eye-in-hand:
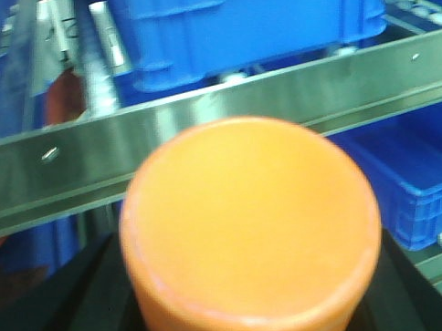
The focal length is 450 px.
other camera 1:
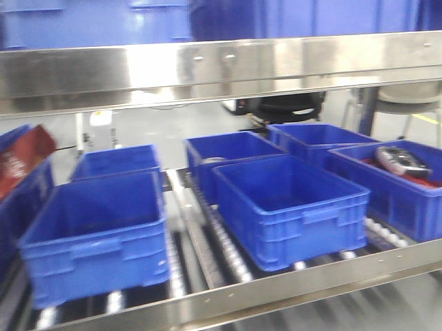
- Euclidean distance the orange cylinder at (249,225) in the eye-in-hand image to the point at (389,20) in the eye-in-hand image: 27.0 in
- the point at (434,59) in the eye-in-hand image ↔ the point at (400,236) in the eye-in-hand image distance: 21.3 in
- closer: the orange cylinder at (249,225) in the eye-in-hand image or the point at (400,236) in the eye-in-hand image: the orange cylinder at (249,225) in the eye-in-hand image
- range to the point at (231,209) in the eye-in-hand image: 3.4 in
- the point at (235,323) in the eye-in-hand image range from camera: 2.8 in
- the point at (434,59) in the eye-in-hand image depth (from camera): 20.6 in
